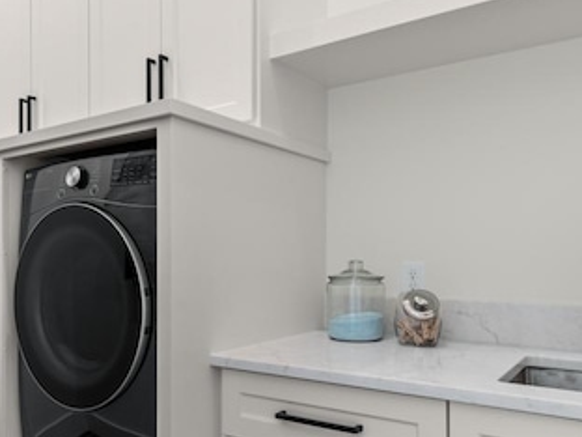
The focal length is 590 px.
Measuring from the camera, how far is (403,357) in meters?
1.49

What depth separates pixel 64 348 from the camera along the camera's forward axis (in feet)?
5.02

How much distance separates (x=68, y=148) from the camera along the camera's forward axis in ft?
5.30

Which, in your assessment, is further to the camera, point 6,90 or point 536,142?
point 6,90

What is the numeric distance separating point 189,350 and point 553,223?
3.52 ft

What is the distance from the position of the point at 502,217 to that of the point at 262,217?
710mm

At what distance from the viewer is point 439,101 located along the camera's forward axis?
1.91 metres

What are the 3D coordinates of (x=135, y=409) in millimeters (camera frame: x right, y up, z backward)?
(-381, -466, -1398)

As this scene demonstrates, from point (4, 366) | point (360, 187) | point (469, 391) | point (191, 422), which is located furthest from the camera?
point (360, 187)

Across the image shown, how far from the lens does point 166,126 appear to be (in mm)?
1359

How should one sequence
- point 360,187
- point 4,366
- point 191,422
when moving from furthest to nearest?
point 360,187
point 4,366
point 191,422

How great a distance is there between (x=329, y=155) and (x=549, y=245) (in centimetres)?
74

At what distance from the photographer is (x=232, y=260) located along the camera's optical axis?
5.12ft

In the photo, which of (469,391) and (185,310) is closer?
(469,391)

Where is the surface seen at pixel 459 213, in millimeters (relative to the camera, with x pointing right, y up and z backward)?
(512, 12, -1860)

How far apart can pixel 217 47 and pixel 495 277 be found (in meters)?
1.07

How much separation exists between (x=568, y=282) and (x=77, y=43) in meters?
1.77

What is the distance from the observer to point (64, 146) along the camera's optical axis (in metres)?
1.57

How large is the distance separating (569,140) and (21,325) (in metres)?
1.62

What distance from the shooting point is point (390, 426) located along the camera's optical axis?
1.23m

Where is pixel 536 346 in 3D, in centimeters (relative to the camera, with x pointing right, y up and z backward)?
(68, -36, -170)

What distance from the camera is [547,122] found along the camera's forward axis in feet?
5.72

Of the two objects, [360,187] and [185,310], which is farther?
[360,187]
